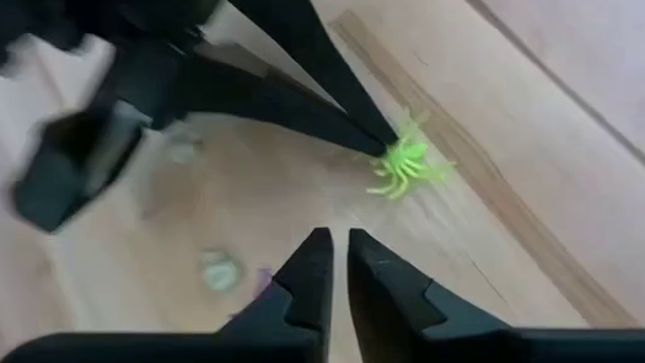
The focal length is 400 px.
Is the pale grey trinket at (216,268) at a shallower depth than the point at (229,94)?
A. No
B. Yes
A
Is the point at (205,169) at a shallower depth than the point at (225,91)?
A. No
B. Yes
A
depth of the point at (371,230)
A. 147mm
B. 74mm
A
Report the point-to-point distance between the pale grey trinket at (216,268) and the point at (616,263).
A. 86mm
B. 54mm
C. 137mm
C
How far is the point at (616,263) from me, looking through this camera?
A. 59mm
B. 123mm
C. 256mm
B
Find the depth of the point at (420,212).
A. 143mm
B. 34mm
C. 70mm
A
